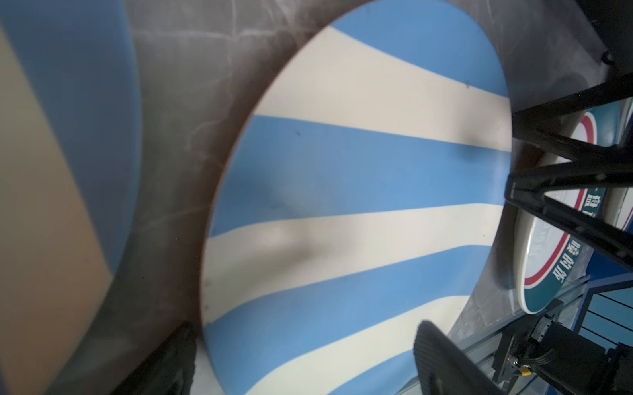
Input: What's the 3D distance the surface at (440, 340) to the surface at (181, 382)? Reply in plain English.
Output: ~8.1 centimeters
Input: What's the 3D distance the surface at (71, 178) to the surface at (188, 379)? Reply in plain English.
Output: ~6.8 centimeters
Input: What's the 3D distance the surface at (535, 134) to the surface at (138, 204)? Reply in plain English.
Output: ~23.0 centimeters
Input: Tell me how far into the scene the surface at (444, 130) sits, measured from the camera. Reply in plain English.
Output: Looks like 13.7 centimeters.
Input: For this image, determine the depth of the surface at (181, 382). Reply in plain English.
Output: 8.4 centimeters, roughly.
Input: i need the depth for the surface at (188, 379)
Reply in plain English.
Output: Looks like 8.9 centimeters.
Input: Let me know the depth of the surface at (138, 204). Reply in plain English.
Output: That's 7.7 centimeters.
